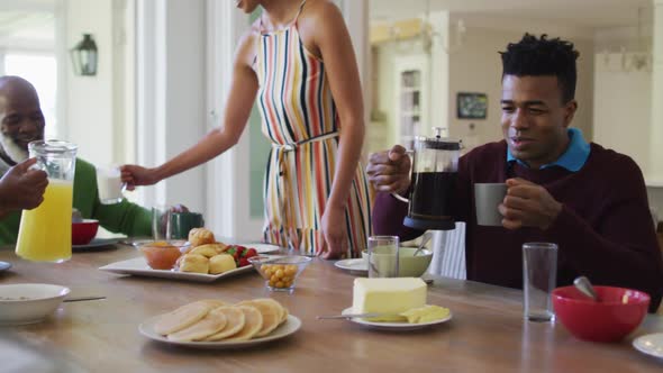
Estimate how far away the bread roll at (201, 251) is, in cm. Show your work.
Edge pixels: (190, 248), (218, 253)
True size across the line of sight ≈ 6.4 cm
Size in pixels = √((218 - 190)² + (253 - 248)²) = 28 px
Focal length ≈ 740 px
Depth = focal length × true size / size in pixels = 740 × 6.4 / 28 = 169.1 cm
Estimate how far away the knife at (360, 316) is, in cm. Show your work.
Edge pixels: (317, 316), (403, 317)
True size across the line of sight ≈ 13.6 cm
Size in pixels = √((403 - 317)² + (317 - 316)²) = 86 px
Depth = focal length × true size / size in pixels = 740 × 13.6 / 86 = 117.0 cm
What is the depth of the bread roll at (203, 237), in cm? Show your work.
Edge pixels: (187, 241), (214, 236)
True size across the line of sight ≈ 6.6 cm
Size in pixels = √((214 - 187)² + (241 - 236)²) = 27 px
Depth = focal length × true size / size in pixels = 740 × 6.6 / 27 = 180.9 cm
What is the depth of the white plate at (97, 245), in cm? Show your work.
Edge pixels: (72, 246), (123, 241)
True size across the line of sight ≈ 14.7 cm
Size in pixels = √((123 - 72)² + (246 - 241)²) = 51 px
Depth = focal length × true size / size in pixels = 740 × 14.7 / 51 = 213.3 cm
